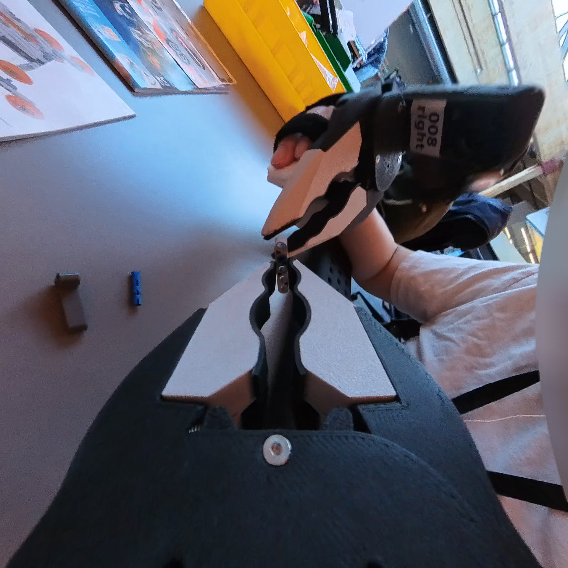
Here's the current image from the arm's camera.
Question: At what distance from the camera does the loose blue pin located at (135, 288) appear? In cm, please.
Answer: Depth: 15.6 centimeters.

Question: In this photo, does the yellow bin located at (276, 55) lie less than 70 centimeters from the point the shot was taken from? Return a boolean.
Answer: True

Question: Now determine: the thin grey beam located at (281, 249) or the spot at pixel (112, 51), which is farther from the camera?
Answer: The spot at pixel (112, 51).

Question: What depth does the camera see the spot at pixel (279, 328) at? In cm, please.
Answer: Close to 25.1 centimeters.

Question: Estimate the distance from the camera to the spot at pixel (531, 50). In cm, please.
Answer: 403.9 centimeters, roughly.

